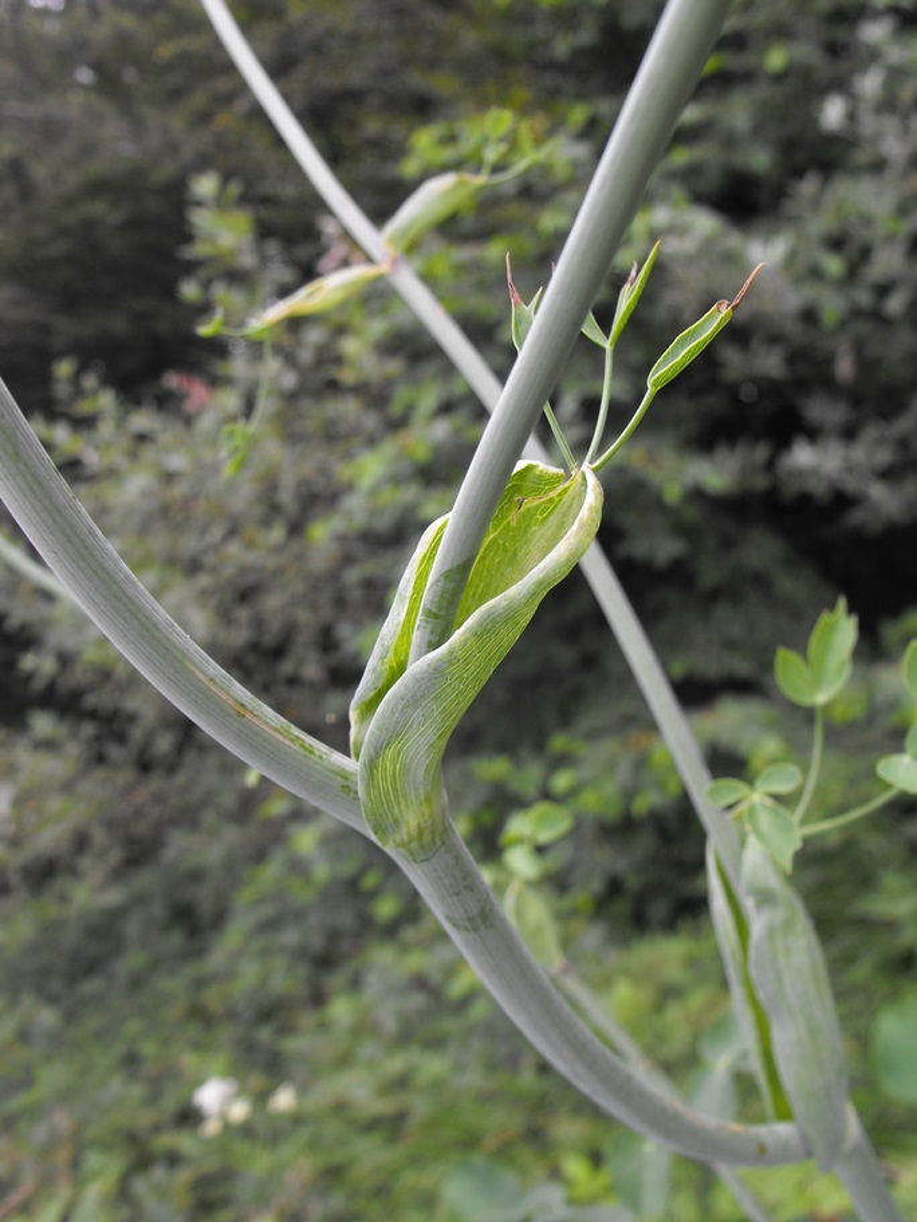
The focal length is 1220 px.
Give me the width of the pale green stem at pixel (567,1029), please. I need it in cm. 0.3
